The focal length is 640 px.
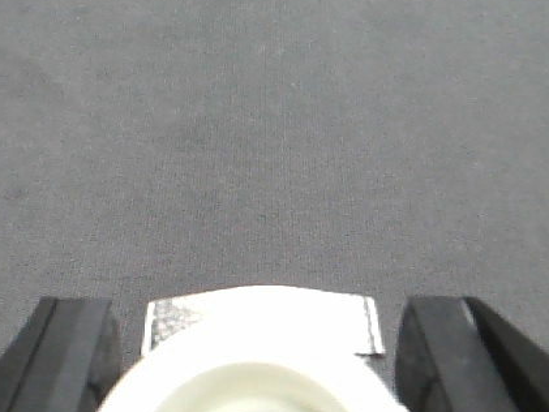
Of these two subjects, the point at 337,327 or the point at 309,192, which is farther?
the point at 309,192

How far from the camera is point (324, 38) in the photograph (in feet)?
1.897

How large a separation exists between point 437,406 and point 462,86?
49.7 cm

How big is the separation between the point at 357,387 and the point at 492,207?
0.399 metres

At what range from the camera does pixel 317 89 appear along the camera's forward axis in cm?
53.5

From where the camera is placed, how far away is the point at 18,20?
21.89 inches

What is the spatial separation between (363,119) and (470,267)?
150 millimetres

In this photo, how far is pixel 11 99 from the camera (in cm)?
49.4

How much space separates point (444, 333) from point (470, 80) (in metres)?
0.496

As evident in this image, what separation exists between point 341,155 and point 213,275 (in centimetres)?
14.5

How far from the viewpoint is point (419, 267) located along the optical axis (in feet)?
1.402

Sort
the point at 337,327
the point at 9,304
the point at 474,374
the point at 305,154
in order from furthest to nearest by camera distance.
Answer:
the point at 305,154 → the point at 9,304 → the point at 337,327 → the point at 474,374

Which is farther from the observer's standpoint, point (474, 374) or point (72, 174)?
point (72, 174)

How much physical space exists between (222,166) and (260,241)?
72mm

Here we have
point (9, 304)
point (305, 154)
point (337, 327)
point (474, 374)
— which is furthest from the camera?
point (305, 154)

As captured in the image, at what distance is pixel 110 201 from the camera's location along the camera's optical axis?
0.441 m

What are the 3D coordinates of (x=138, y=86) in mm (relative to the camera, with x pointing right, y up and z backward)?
(-110, 97, -517)

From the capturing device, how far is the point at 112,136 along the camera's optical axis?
18.91 inches

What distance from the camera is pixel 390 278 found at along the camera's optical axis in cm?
41.9

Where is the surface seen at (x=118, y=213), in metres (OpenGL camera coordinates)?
(-0.106, -0.005, -0.436)

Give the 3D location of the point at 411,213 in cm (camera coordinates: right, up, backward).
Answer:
(9.6, -0.5, -45.9)

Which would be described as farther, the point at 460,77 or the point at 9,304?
the point at 460,77

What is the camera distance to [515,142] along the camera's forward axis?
51.2 cm
